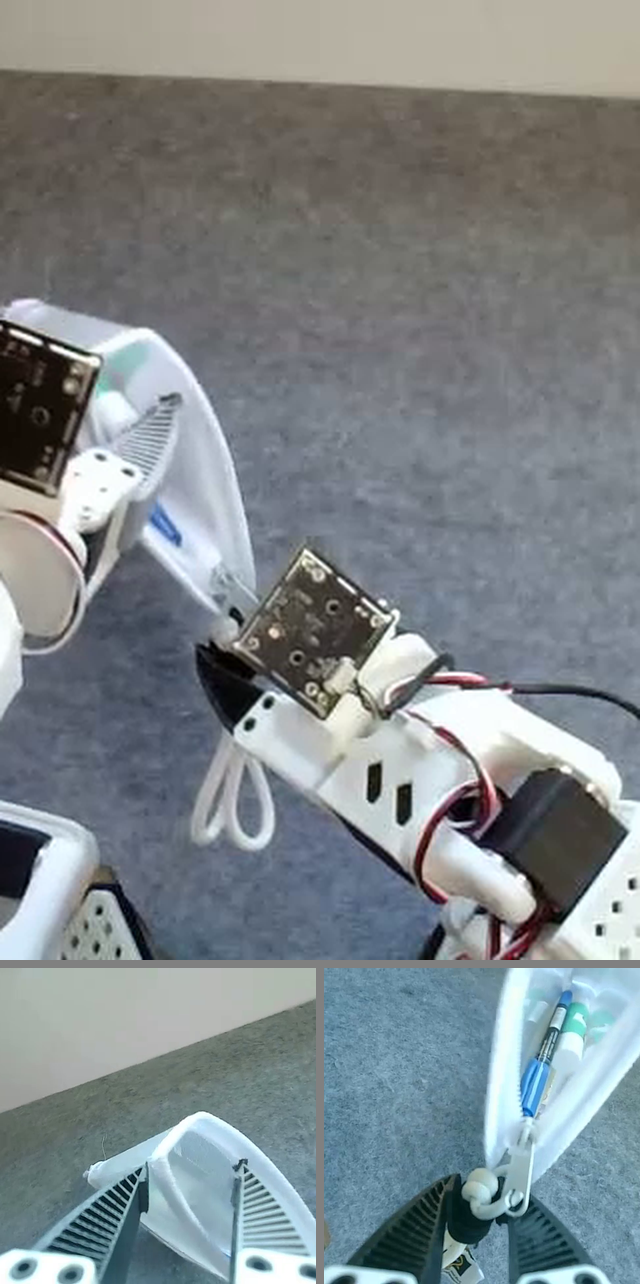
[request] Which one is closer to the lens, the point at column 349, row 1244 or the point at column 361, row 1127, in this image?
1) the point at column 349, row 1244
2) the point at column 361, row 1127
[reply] 1
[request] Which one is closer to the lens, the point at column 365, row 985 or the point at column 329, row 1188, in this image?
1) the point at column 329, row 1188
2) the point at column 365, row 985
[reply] 1
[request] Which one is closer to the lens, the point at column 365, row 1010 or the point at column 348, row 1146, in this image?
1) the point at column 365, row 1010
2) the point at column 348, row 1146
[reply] 2
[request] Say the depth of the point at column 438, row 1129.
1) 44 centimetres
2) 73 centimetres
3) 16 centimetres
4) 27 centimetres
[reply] 4
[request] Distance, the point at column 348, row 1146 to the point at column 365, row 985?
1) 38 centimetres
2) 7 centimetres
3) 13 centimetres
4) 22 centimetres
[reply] 4
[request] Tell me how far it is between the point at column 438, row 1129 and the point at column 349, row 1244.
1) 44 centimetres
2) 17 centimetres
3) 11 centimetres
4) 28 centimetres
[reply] 3
